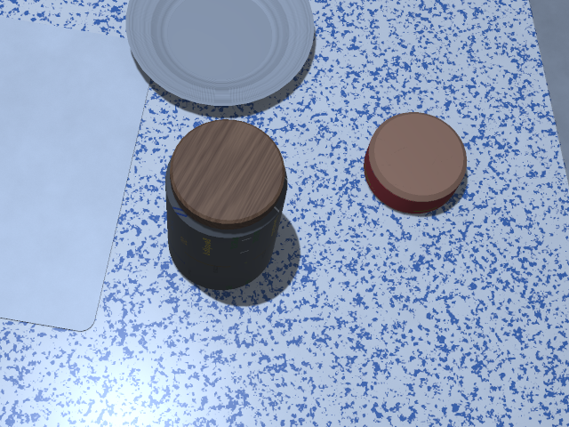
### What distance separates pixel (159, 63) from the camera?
34.5 inches

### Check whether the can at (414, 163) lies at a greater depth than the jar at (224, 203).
yes

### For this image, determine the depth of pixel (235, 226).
27.2 inches

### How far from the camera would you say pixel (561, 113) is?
75.8 inches

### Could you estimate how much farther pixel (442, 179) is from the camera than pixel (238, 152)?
5.1 inches

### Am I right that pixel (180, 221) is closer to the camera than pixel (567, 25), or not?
yes

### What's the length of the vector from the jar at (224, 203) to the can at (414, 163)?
8.5 inches

